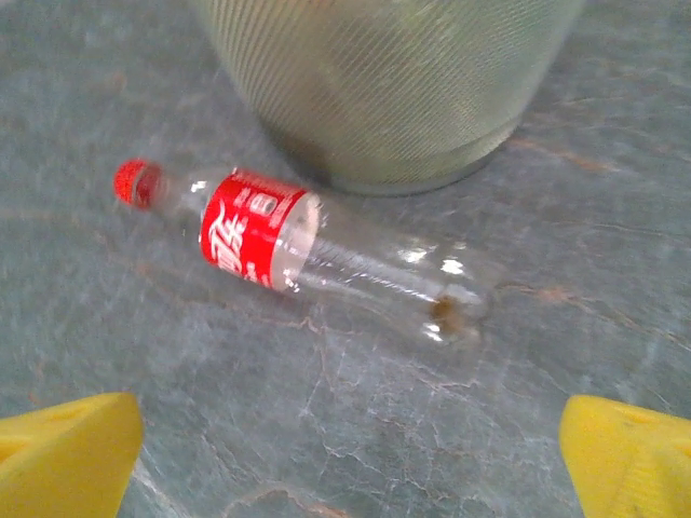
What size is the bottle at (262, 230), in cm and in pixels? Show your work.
True size ≈ 24.6 cm
Opposite edges: (114, 179), (488, 308)
Apparent size = √((488 − 114)² + (308 − 179)²) = 396 px
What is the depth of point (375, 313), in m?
0.251
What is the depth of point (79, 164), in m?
0.326
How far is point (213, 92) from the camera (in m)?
0.341
